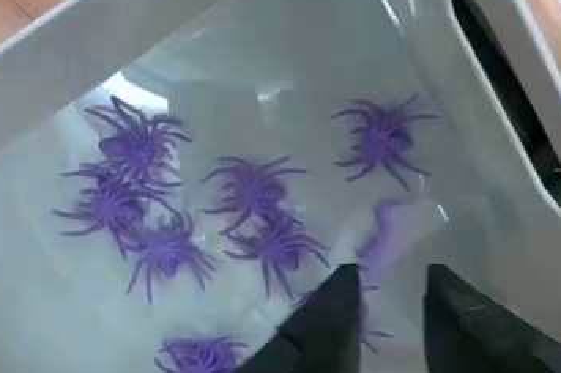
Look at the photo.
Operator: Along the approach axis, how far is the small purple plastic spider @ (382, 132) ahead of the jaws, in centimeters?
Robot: ~6.7 centimeters
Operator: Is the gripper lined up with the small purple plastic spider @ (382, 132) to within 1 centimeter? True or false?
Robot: false
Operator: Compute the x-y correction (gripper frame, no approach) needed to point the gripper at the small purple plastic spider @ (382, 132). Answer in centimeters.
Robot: 0.1 centimeters left / 2.1 centimeters up
